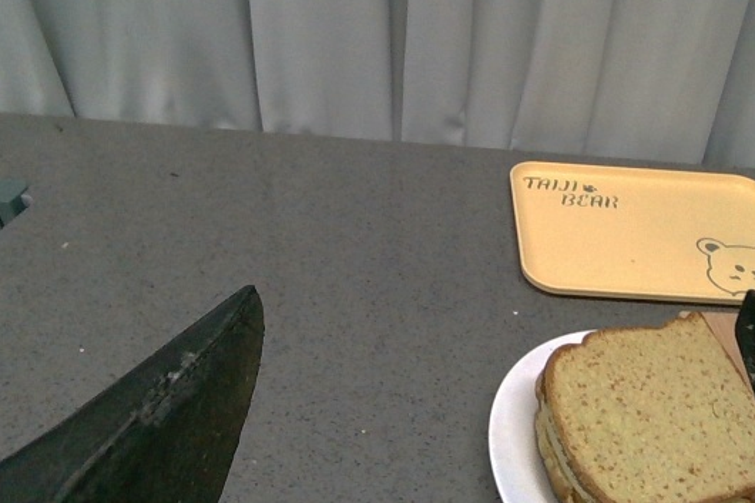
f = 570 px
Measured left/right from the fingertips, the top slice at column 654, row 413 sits 11.5 centimeters to the right.
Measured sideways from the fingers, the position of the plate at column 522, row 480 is 3.7 centimeters to the right.
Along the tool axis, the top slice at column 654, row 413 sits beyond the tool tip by 14.5 centimeters.
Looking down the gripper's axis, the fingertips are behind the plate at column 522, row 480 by 12.8 centimeters.
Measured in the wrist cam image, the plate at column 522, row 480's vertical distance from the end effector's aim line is 25.0 centimeters down.
